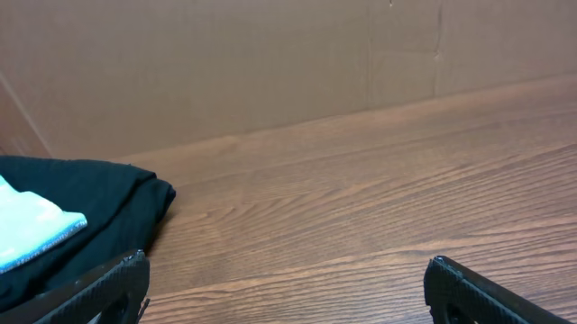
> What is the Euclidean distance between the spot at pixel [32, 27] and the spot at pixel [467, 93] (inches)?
32.3
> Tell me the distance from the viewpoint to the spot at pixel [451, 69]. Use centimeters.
60.4
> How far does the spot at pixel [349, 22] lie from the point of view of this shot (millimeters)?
538
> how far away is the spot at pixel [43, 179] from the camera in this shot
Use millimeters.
367
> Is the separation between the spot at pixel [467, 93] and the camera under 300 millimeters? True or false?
False
